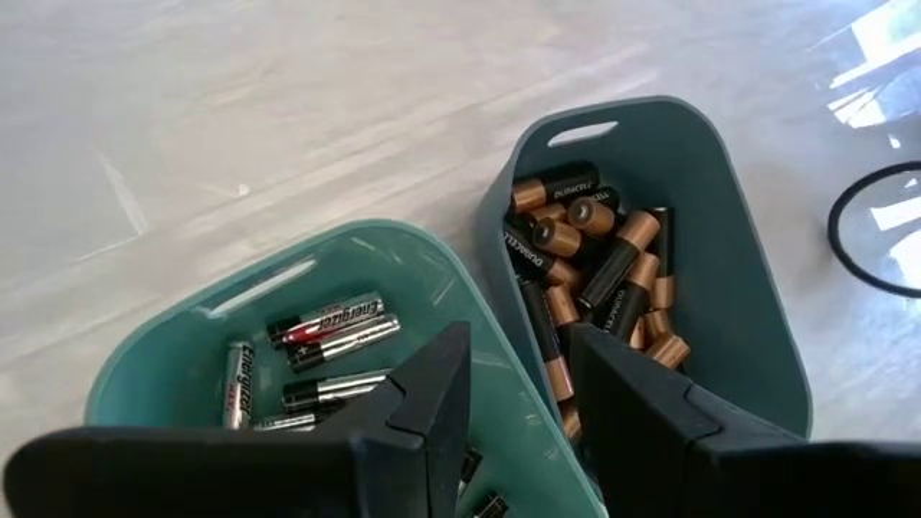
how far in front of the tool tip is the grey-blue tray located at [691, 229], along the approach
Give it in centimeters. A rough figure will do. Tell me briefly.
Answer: About 11 centimetres.
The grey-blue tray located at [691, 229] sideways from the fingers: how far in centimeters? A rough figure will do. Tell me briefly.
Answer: Roughly 9 centimetres right for the grey-blue tray located at [691, 229].
